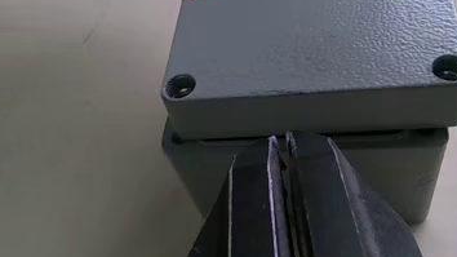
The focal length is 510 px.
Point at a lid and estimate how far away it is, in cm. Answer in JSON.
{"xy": [319, 13], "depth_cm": 12.1}
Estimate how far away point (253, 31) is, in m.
0.121
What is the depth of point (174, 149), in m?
0.129
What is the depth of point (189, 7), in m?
0.132
